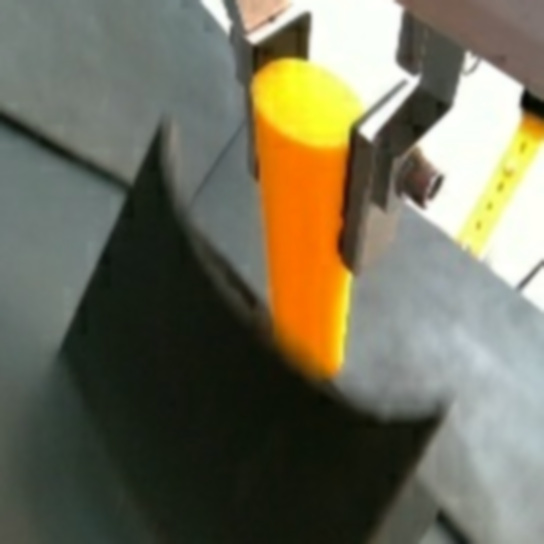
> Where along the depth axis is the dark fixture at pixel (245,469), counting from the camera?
The dark fixture at pixel (245,469) appears at a camera distance of 123mm.
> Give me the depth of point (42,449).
Point (42,449) appears at a camera distance of 131mm.
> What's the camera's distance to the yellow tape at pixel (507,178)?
Measured from the camera, the yellow tape at pixel (507,178) is 496mm away.
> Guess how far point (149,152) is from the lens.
Relative to the camera, point (149,152) sits at a depth of 163mm.
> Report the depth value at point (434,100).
Seen from the camera, point (434,100) lies at a depth of 107mm.
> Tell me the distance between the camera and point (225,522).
The image puts point (225,522) at a depth of 124mm.
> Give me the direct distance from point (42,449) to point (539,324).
A string stretched from point (42,449) to point (539,324) would measure 400mm.
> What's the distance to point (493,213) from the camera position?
Relative to the camera, point (493,213) sits at a depth of 498mm.
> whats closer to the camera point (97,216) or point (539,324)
Point (97,216) and point (539,324) differ in depth, and the closer of them is point (97,216).
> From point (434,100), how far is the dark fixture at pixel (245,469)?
Point (434,100) and the dark fixture at pixel (245,469) are 86mm apart.
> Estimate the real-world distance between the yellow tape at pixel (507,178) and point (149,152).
The distance from the yellow tape at pixel (507,178) to point (149,152) is 453mm.
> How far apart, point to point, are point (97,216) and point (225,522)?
The distance from point (97,216) to point (225,522) is 235mm.
